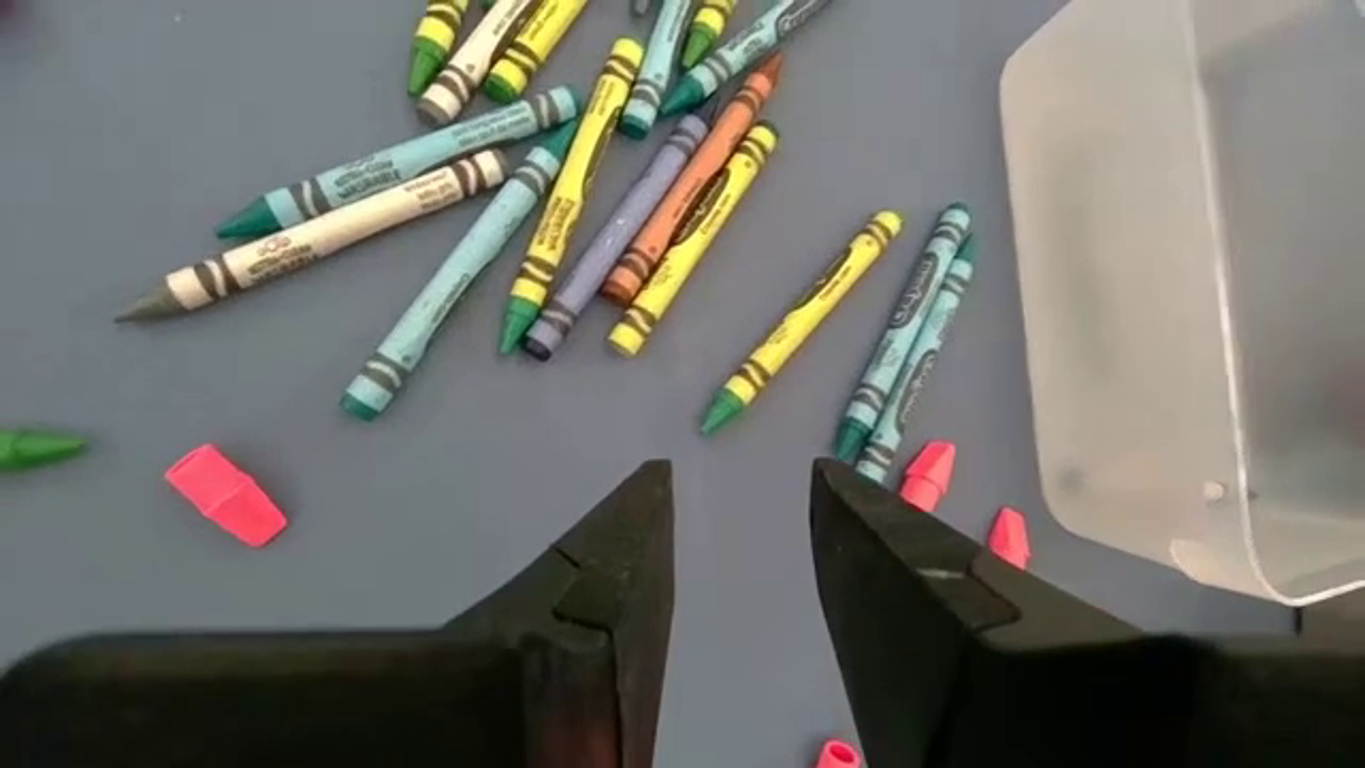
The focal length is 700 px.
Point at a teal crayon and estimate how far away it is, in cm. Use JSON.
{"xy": [387, 372], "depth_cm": 16.2}
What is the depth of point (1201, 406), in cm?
17.6
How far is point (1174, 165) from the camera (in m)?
0.18
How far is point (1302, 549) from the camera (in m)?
0.21
